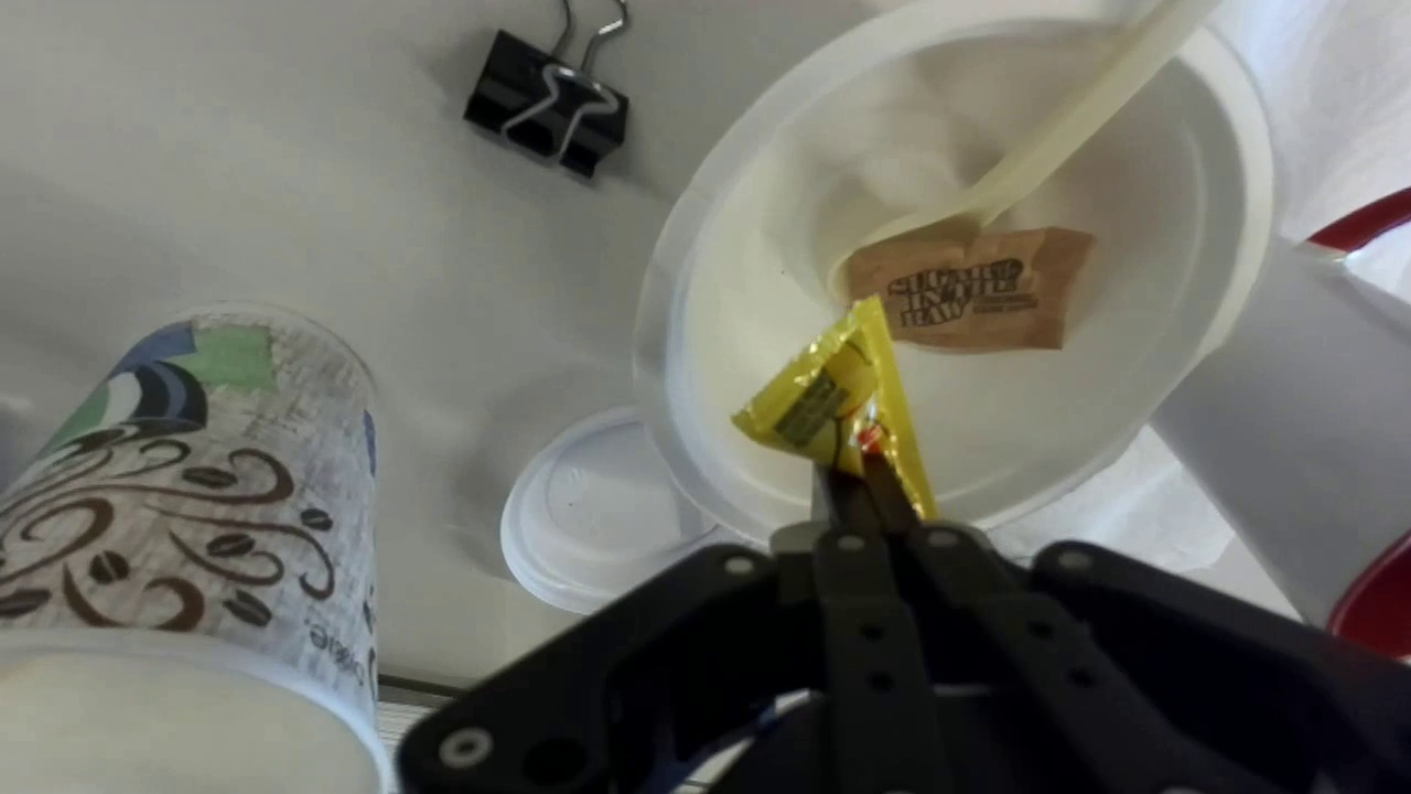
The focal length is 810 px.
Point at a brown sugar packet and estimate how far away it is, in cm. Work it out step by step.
Pixel: (981, 292)
Opposite edges: (845, 293), (1073, 289)
Span in pixels = √((1073 - 845)² + (293 - 289)²) = 228 px
Real span ≈ 6.2 cm
Depth = focal length × real span / span in pixels = 810 × 6.2 / 228 = 22.0 cm
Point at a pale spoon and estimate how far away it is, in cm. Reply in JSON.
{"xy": [1086, 127], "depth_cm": 16.6}
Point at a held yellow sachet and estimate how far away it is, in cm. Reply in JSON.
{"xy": [820, 403], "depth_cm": 15.5}
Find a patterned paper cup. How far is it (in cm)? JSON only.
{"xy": [187, 474], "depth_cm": 15.1}
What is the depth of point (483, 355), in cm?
23.1
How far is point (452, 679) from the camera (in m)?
0.319
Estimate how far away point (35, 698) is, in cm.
11.7
